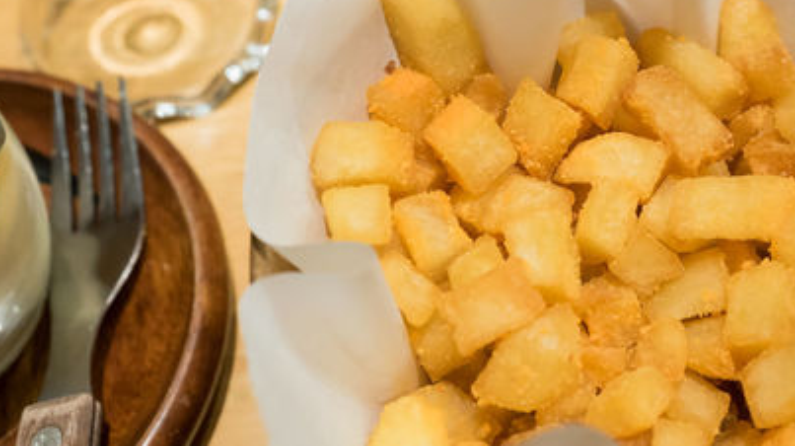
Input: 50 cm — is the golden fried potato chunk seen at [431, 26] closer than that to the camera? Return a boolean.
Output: true
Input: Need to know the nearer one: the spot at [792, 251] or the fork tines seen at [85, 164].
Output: spot at [792, 251]
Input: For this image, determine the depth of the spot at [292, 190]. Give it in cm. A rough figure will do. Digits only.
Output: 34
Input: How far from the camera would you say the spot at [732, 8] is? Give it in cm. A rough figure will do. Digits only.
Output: 37
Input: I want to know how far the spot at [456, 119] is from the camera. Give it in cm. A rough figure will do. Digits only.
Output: 34
